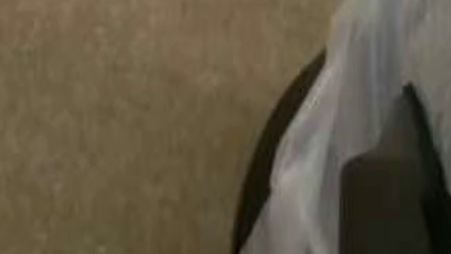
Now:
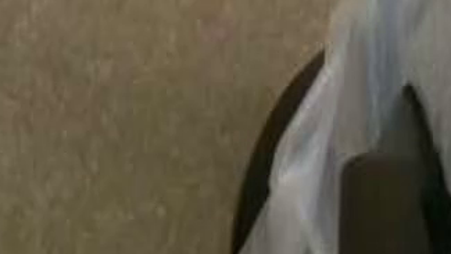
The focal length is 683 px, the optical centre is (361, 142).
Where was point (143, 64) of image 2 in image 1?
[246, 80]
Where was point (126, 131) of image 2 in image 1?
[230, 141]
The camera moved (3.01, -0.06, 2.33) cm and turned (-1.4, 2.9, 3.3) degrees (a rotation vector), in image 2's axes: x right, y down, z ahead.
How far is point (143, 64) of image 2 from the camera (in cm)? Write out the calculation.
In image 1: (246, 80)
Lens distortion: small, but non-square pixels can throw off triangulation
Depth by eye ≈ 37.6 cm
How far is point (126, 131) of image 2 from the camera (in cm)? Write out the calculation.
In image 1: (230, 141)
Lens distortion: small
Without the rotation = (230, 141) rotated by (1.4, -2.9, -3.3) degrees = (193, 133)
Shift in x = 193 - 126 = 67 px
Pixels from centre = 193 - 361 = -168 px
Depth = (focal length × move right - pixels from centre × move ahead) / shift = (683 × 3.01 - (-168) × 2.33) / 67 = (2055.83 - (-391.44)) / 67 = 2447.27 / 67 = 36.5 cm
